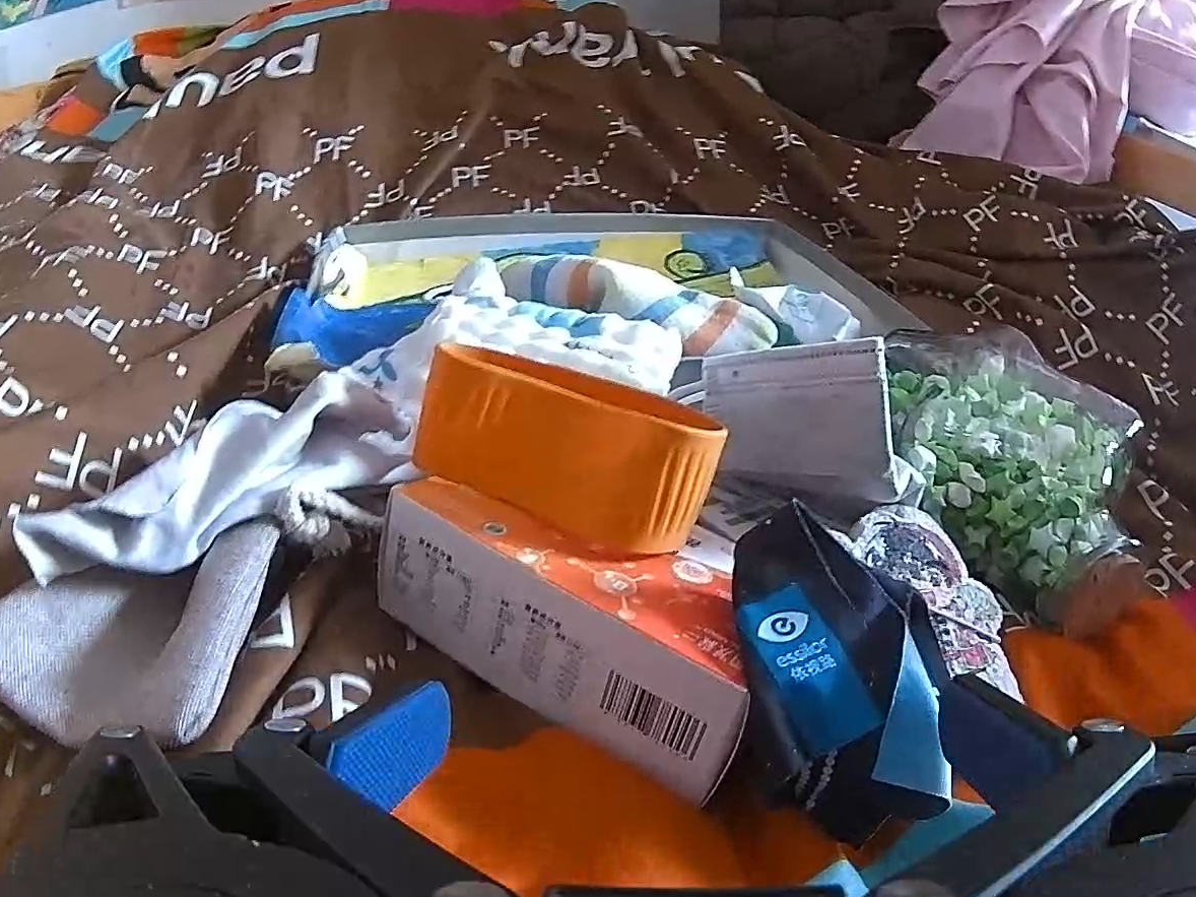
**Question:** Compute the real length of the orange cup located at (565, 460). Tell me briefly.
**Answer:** Best guess, 95 millimetres.

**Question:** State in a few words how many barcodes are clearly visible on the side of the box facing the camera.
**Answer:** One barcode.

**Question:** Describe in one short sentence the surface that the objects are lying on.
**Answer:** The objects are lying on a brown fabric cover patterned with white "PF" letters and dotted lines, with some orange areas.

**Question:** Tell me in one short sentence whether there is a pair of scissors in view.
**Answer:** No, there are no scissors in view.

